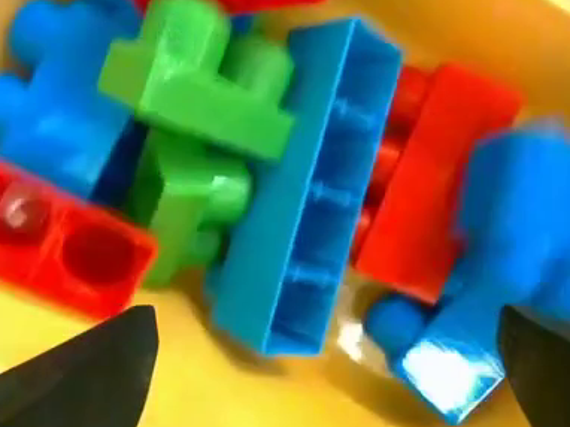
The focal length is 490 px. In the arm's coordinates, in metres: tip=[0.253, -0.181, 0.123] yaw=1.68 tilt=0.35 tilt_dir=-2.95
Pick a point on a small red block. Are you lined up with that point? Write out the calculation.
Small red block: at (14, 227)
Where the gripper would land: (320, 286)
Offset right in the image ≈ -0.104 m
Offset up in the image ≈ 0.022 m
Image right, in the arm's axes = (cos(yaw), sin(yaw)) = (cos(1.68), sin(1.68)) = (-0.109, 0.994)
Image up, in the arm's axes = (-sin(yaw), cos(yaw)) = (-0.994, -0.109)
Move = offset right × image right + offset up × image up = -0.104 × (-0.109, 0.994) + 0.022 × (-0.994, -0.109) = (-0.011, -0.106) m
Target = tip + move = (0.253, -0.181) + (-0.011, -0.106) = (0.242, -0.287) m
Distance to move = √((-0.011)² + (-0.106)²) = 0.107 m
Lined up (within 0.02 m)? 0.107 ≥ 0.02, so no
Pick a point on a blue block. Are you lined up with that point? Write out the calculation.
Blue block: at (275, 279)
Where the gripper would land: (320, 286)
Offset right in the image ≈ -0.017 m
Offset up in the image ≈ 0.004 m
Image right, in the arm's axes = (cos(yaw), sin(yaw)) = (cos(1.68), sin(1.68)) = (-0.109, 0.994)
Image up, in the arm's axes = (-sin(yaw), cos(yaw)) = (-0.994, -0.109)
Move = offset right × image right + offset up × image up = -0.017 × (-0.109, 0.994) + 0.004 × (-0.994, -0.109) = (-0.002, -0.017) m
Target = tip + move = (0.253, -0.181) + (-0.002, -0.017) = (0.251, -0.198) m
Distance to move = √((-0.002)² + (-0.017)²) = 0.017 m
Lined up (within 0.02 m)? 0.017 < 0.02, so yes
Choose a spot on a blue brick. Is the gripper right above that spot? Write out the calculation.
Blue brick: at (54, 126)
Where the gripper would land: (320, 286)
Offset right in the image ≈ -0.094 m
Offset up in the image ≈ 0.059 m
Image right, in the arm's axes = (cos(yaw), sin(yaw)) = (cos(1.68), sin(1.68)) = (-0.109, 0.994)
Image up, in the arm's axes = (-sin(yaw), cos(yaw)) = (-0.994, -0.109)
Move = offset right × image right + offset up × image up = -0.094 × (-0.109, 0.994) + 0.059 × (-0.994, -0.109) = (-0.048, -0.100) m
Target = tip + move = (0.253, -0.181) + (-0.048, -0.100) = (0.205, -0.281) m
Distance to move = √((-0.048)² + (-0.100)²) = 0.111 m
Lined up (within 0.02 m)? 0.111 ≥ 0.02, so no
